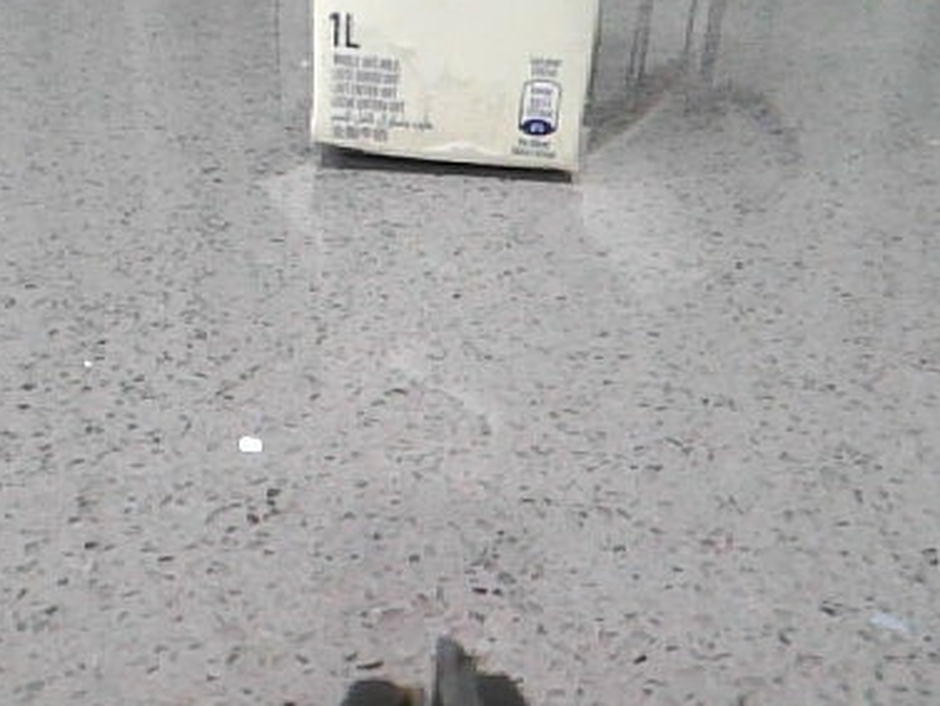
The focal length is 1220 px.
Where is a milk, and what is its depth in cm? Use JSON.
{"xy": [457, 48], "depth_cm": 31.7}
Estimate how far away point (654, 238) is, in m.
0.309
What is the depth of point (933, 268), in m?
0.300
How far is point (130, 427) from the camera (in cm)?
23.1
